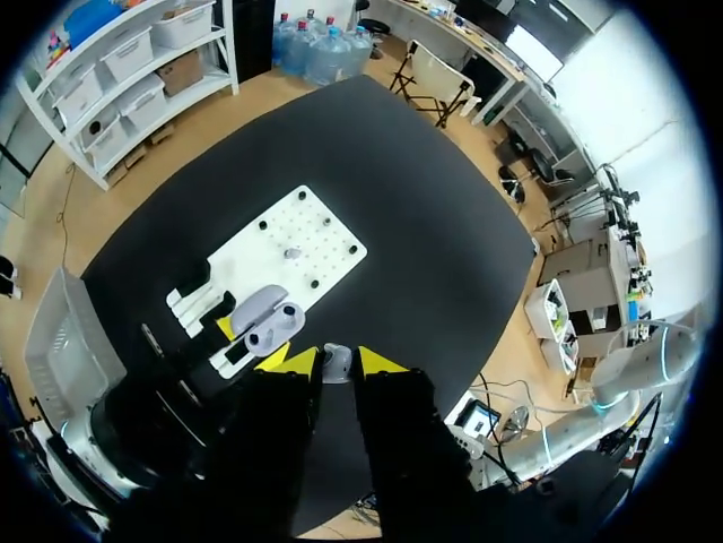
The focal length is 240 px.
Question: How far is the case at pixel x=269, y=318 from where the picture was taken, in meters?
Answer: 0.161 m from the camera.

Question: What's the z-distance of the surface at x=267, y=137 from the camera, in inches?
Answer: Maybe 15.6 in.

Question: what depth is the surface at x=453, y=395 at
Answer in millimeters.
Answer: The depth is 363 mm.

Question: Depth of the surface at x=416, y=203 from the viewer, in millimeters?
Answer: Maybe 431 mm.

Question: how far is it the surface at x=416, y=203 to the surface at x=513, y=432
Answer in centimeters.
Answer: Roughly 179.7 cm.

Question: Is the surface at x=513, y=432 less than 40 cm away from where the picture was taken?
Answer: no

